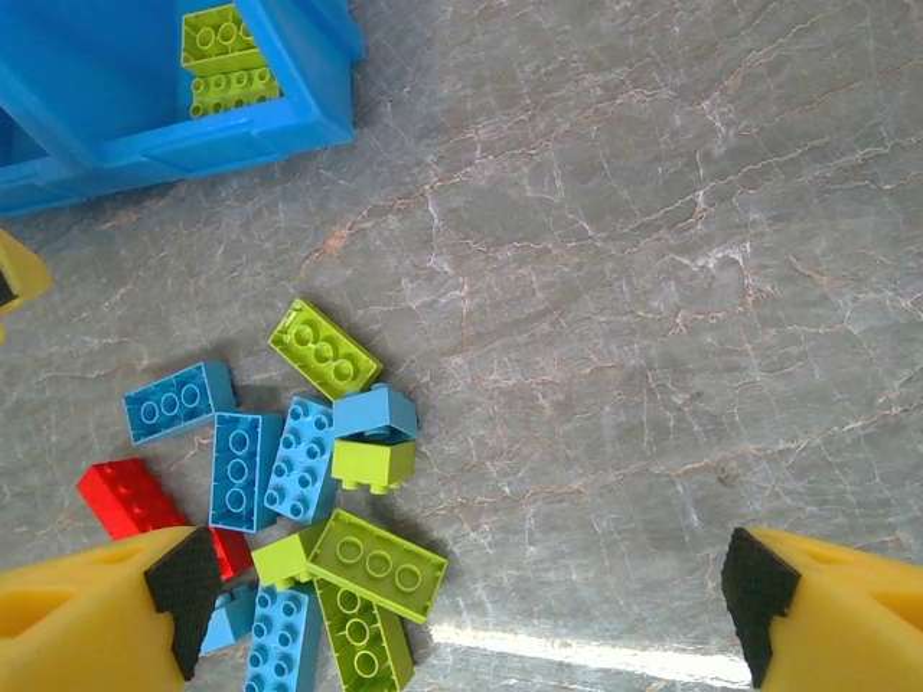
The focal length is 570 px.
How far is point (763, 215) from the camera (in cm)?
25.8
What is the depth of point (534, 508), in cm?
28.2
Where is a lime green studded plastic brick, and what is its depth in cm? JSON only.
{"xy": [322, 352], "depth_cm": 31.5}
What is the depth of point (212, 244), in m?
0.354
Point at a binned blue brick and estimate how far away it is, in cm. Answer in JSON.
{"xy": [303, 486], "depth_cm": 29.8}
